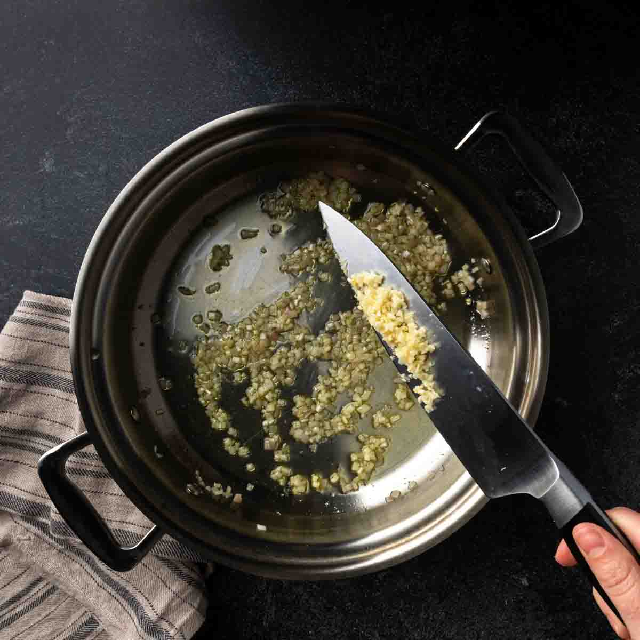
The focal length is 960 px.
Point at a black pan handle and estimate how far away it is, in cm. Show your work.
Location: (86, 511)
Opposite edges: (45, 453), (131, 568)
Size in pixels = sqrt((131 - 45)**2 + (568 - 453)**2) = 144 px
True size ~ 8.0 cm
Depth = focal length * true size / size in pixels = 960 * 8.0 / 144 = 53.3 cm
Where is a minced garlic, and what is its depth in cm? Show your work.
Location: (397, 330)
Opposite edges: (361, 271), (438, 397)
Size in pixels = sqrt((438 - 361)**2 + (397 - 271)**2) = 148 px
True size ~ 8.6 cm
Depth = focal length * true size / size in pixels = 960 * 8.6 / 148 = 55.8 cm
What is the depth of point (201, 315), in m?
0.604
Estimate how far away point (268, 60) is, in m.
0.602
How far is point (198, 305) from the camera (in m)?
0.605
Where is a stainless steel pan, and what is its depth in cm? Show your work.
Location: (159, 332)
Opposite edges: (79, 535), (516, 124)
Size in pixels = sqrt((516 - 79)**2 + (535 - 124)**2) = 600 px
True size ~ 36.4 cm
Depth = focal length * true size / size in pixels = 960 * 36.4 / 600 = 58.2 cm
